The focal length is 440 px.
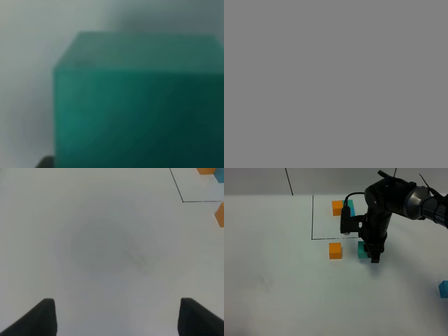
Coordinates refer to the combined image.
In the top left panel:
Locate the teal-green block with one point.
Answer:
[147, 128]

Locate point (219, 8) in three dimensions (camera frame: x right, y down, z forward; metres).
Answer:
(0.045, -0.031, 0.183)

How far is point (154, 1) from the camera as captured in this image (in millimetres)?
179

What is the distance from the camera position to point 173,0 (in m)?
0.180

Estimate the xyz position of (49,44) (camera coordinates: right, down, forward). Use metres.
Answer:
(-0.026, -0.016, 0.183)

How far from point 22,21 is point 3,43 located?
0.041ft

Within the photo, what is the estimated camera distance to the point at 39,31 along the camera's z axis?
0.592 feet

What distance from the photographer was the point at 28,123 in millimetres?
198

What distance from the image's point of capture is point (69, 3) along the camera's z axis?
17.7cm

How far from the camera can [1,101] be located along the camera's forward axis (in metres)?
0.193

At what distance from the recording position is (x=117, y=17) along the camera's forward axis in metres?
0.181

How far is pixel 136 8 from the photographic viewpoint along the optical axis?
0.590ft
